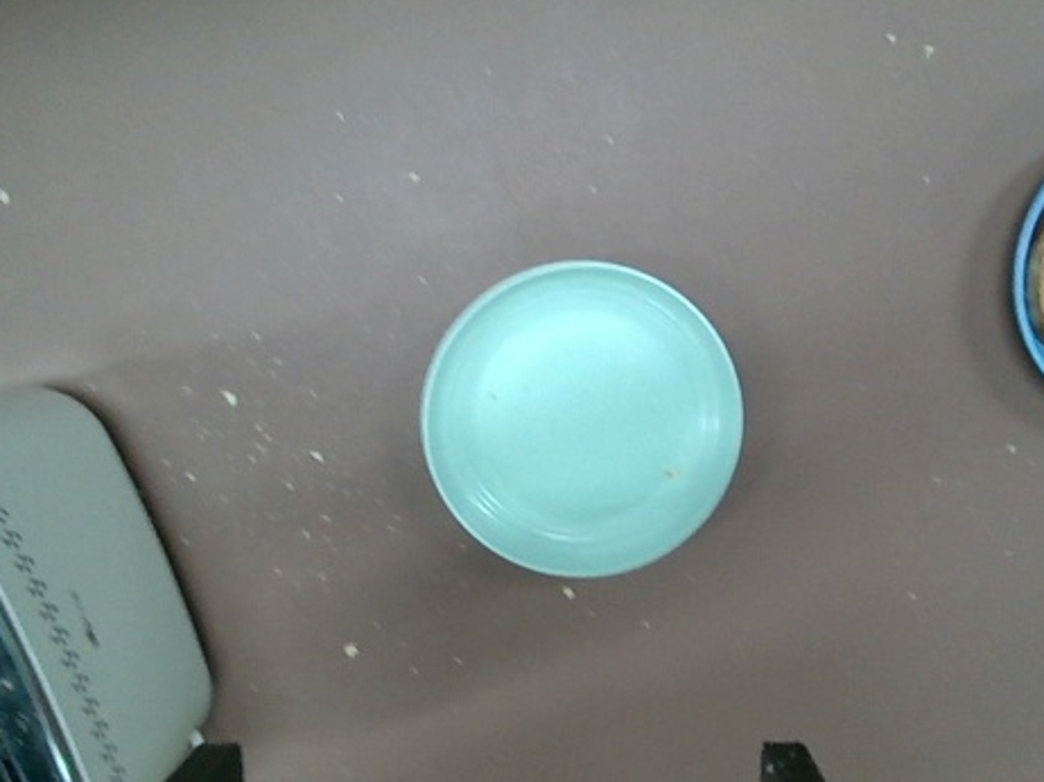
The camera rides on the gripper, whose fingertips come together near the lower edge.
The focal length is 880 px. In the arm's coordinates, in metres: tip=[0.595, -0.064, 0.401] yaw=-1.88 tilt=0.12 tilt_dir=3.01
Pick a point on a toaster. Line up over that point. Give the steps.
Toaster: pixel (19, 656)
Where the gripper would land: (530, 396)
Offset right in the picture ≈ -0.235 m
Offset up in the picture ≈ -0.083 m
Picture right, in the arm's axes = (cos(yaw), sin(yaw)) = (cos(-1.88), sin(-1.88)) = (-0.304, -0.953)
Picture up, in the arm's axes = (-sin(yaw), cos(yaw)) = (0.953, -0.304)
Move = offset right × picture right + offset up × picture up = -0.235 × (-0.304, -0.953) + (-0.083) × (0.953, -0.304) = (-0.008, 0.249) m
New position = tip + move = (0.595, -0.064) + (-0.008, 0.249) = (0.587, 0.185) m
Distance to move = √((-0.008)² + 0.249²) = 0.249 m
Lined up to begin with (within 0.02 m)? 0.249 ≥ 0.02, so no
